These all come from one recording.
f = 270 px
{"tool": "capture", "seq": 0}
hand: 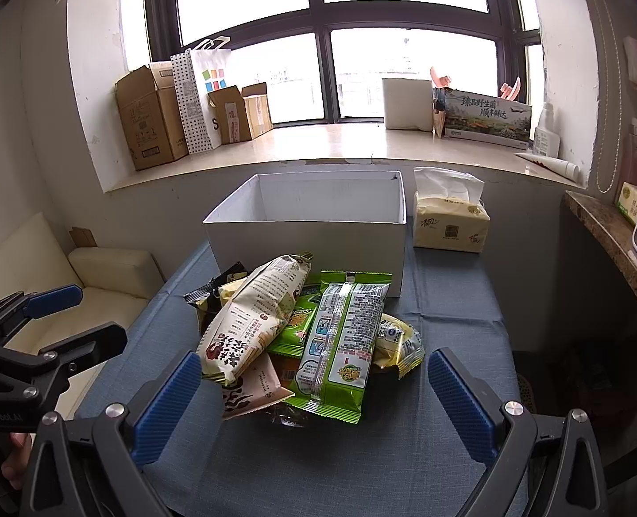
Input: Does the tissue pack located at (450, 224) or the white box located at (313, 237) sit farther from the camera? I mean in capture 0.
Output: The tissue pack.
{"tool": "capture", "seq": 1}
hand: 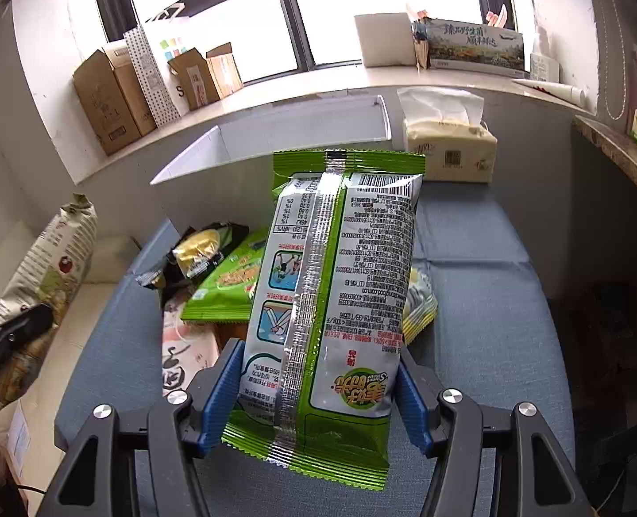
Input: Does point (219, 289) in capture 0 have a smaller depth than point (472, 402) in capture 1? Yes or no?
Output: No.
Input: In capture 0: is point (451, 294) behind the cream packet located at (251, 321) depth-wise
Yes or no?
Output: Yes.
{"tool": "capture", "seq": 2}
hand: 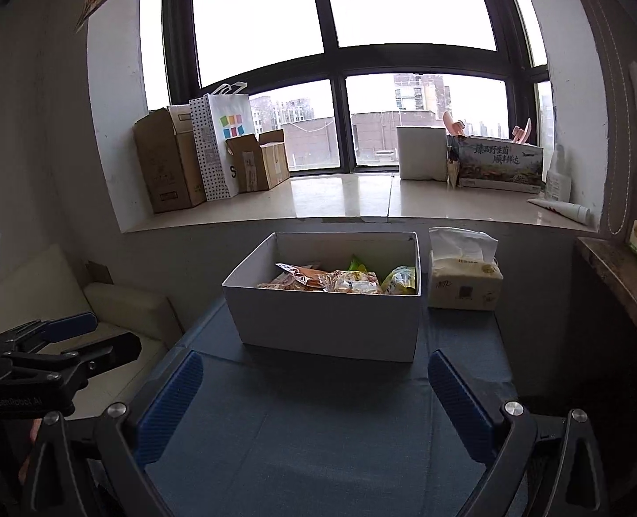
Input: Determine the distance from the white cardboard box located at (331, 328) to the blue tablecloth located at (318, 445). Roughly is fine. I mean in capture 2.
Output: ~16 cm.
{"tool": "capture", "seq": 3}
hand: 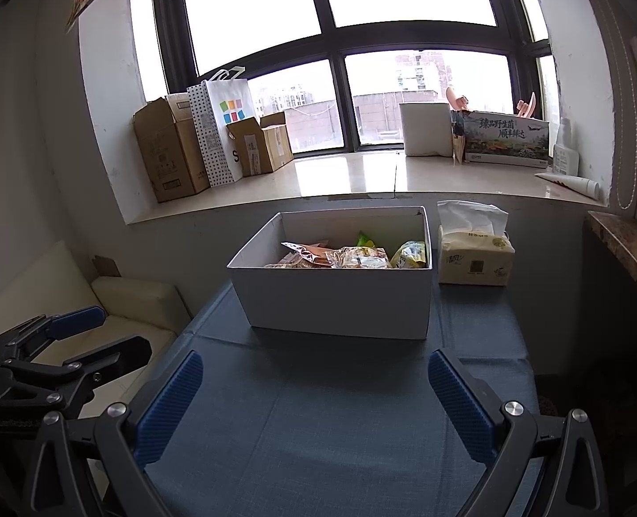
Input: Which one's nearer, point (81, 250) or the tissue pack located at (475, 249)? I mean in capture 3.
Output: The tissue pack located at (475, 249).
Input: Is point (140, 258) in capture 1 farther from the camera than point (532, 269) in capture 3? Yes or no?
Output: No.
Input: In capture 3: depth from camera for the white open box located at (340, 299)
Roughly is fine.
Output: ~36 cm.
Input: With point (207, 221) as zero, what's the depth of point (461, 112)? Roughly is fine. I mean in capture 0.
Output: ~26 cm.
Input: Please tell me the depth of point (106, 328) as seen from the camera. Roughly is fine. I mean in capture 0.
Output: ~11 cm.
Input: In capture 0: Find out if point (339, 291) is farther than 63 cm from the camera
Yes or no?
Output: No.
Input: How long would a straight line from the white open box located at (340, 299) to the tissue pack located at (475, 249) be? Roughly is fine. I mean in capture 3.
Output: ~24 cm.
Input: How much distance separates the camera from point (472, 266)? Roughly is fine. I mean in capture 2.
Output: ~42 cm.
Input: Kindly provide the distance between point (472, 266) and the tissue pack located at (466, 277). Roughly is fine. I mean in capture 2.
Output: ~3 cm.
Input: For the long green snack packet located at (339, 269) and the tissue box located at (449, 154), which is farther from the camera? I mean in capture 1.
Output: The tissue box.
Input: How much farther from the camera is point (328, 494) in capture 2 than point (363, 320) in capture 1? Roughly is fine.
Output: 11 cm.
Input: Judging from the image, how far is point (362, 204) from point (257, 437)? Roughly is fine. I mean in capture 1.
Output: ~11 cm.
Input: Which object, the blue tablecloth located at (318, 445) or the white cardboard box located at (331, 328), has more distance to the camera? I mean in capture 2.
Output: The white cardboard box.
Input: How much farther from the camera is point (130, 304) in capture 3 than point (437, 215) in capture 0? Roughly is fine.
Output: 50 cm.
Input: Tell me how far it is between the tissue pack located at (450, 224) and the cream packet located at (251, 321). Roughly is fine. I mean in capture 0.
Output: ~36 cm.
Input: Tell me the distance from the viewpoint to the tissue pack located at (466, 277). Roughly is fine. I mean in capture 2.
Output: ~41 cm.
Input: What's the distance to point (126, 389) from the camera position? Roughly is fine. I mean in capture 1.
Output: ~22 cm.
